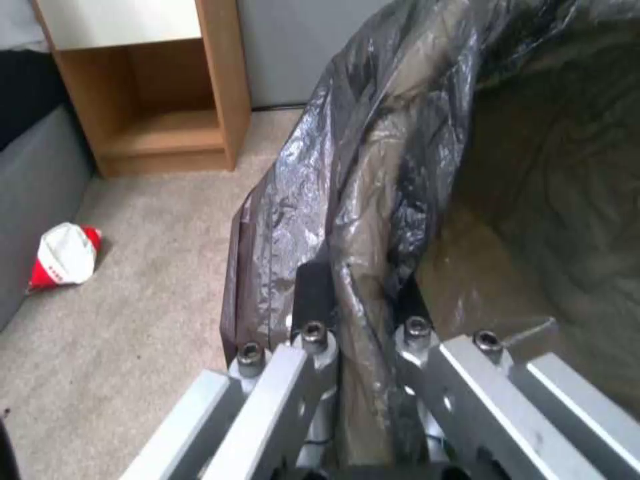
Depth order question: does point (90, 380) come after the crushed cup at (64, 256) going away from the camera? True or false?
false
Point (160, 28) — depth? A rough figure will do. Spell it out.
seven hundred forty-eight millimetres
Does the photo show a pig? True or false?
false
